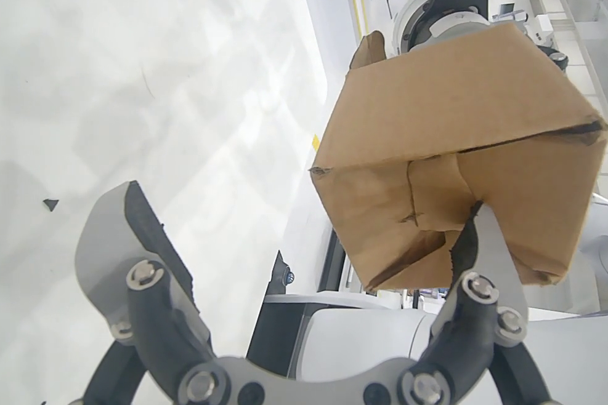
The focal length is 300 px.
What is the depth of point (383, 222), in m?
0.112
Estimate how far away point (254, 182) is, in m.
0.374
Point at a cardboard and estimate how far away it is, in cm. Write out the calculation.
Location: (430, 131)
Edge pixels: (315, 161), (604, 151)
Apparent size = √((604 - 315)² + (161 - 151)²) = 289 px
Real size ≈ 8.2 cm
Depth = focal length × real size / apparent size = 300 × 8.2 / 289 = 8.5 cm
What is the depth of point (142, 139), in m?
0.217
